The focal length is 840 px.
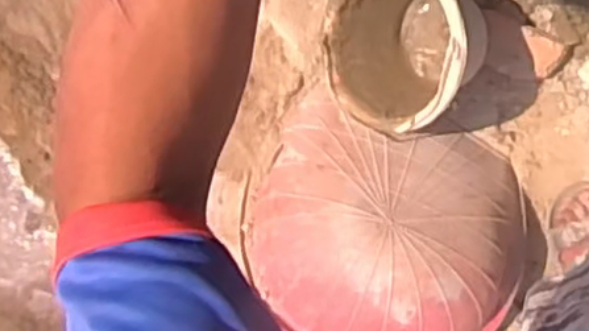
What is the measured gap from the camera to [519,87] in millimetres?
1310

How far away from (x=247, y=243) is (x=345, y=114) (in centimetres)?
23.7

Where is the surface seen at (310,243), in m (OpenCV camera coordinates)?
(0.022, 0.103, 1.118)

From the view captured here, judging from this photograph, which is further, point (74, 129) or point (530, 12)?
point (530, 12)

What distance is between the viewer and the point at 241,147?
1.345m

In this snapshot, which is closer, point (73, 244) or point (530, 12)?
point (73, 244)

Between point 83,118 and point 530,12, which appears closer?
point 83,118

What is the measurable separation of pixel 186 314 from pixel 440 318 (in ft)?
2.681

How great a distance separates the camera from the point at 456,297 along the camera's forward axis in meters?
1.102

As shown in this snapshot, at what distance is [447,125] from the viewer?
129.8cm

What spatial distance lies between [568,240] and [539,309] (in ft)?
1.713

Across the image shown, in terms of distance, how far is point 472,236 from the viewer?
3.754 feet

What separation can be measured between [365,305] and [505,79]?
463 mm

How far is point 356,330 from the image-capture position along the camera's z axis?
3.609ft

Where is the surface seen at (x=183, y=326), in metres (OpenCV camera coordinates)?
(-0.041, 0.061, 0.325)

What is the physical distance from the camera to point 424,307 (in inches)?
42.68

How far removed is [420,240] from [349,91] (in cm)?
26.7

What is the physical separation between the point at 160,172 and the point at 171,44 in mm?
55

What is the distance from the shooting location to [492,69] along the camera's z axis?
4.195 ft

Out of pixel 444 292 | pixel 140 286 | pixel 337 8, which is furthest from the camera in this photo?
pixel 337 8

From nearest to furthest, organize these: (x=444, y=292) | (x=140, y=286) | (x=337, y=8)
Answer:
(x=140, y=286), (x=444, y=292), (x=337, y=8)

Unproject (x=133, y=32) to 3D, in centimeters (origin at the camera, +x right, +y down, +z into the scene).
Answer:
(-6.3, -5.3, 33.9)

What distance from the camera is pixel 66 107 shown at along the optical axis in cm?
36.0
